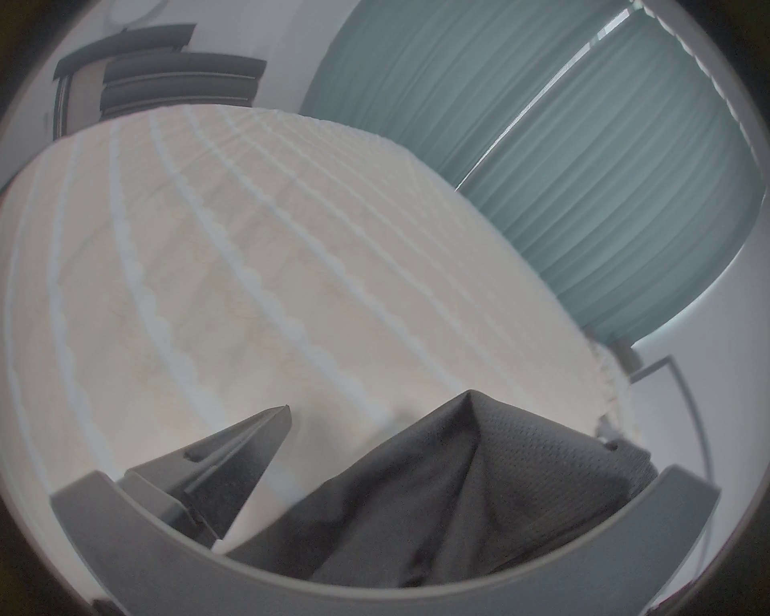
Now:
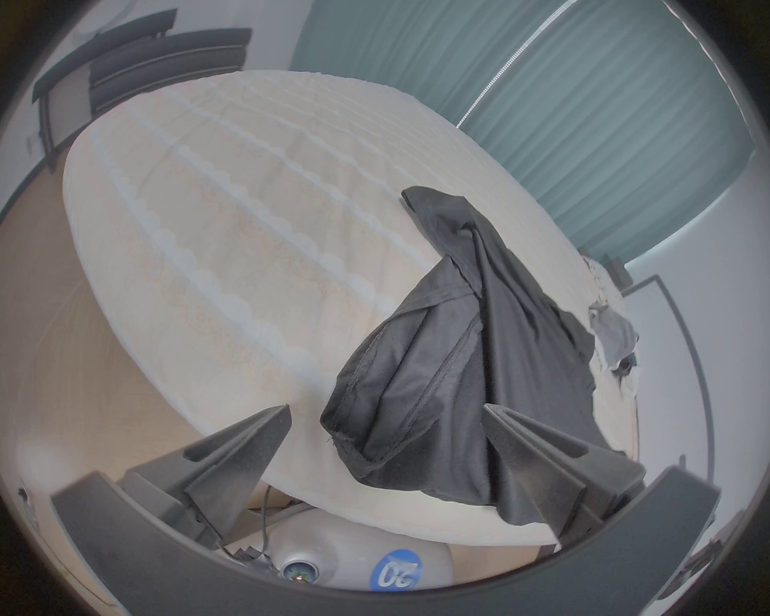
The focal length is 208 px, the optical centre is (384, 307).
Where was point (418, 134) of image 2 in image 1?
[370, 195]
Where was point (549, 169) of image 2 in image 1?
[555, 239]
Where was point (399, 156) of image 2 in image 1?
[270, 242]
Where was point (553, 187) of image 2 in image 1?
[558, 259]
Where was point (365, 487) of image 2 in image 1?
out of view
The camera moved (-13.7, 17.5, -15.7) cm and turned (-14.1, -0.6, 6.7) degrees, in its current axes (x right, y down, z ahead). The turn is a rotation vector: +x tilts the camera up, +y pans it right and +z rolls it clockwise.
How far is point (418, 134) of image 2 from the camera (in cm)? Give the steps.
In image 1: (370, 195)
Lens distortion: too large to triangulate
Estimated depth ≈ 43.9 cm
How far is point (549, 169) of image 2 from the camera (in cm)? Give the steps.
In image 1: (555, 239)
Lens distortion: too large to triangulate
Estimated depth ≈ 102.0 cm
